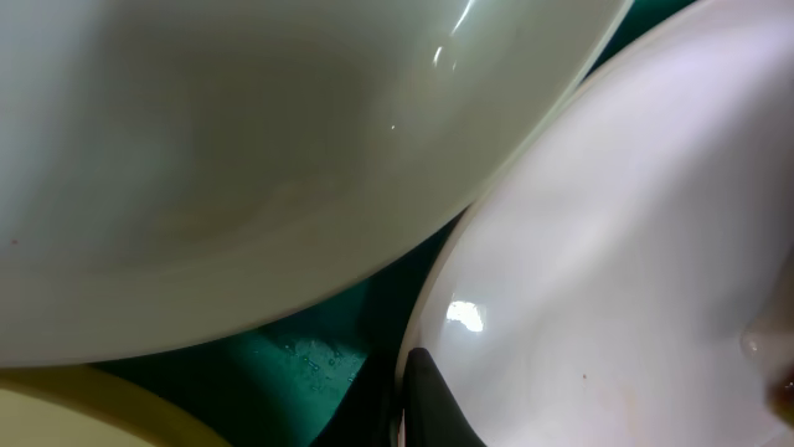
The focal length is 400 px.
How far ahead, along the approach direction, is the back white plate @ (x=249, y=163) from the gripper fingers (cm)? -> 0.8 centimetres.
is the gripper right of the back white plate @ (x=249, y=163)
(yes/no) -> Yes.
Homework: in the wrist camera image, how far above or below the gripper axis is the back white plate @ (x=249, y=163) (cm)? -> Up: 4.7 centimetres.
